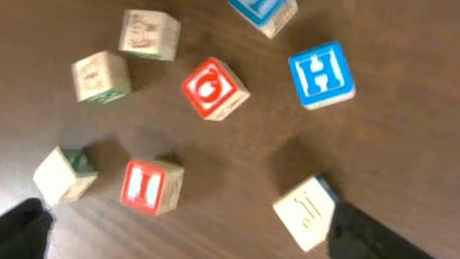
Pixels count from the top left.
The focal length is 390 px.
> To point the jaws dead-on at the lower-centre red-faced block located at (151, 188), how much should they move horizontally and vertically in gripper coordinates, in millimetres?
24 millimetres to the left, 99 millimetres down
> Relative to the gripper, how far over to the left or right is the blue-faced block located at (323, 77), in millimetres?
76 millimetres to the right
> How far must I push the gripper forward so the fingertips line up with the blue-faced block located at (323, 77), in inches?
4.9 inches
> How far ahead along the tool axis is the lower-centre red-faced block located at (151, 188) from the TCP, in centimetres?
12.8 centimetres
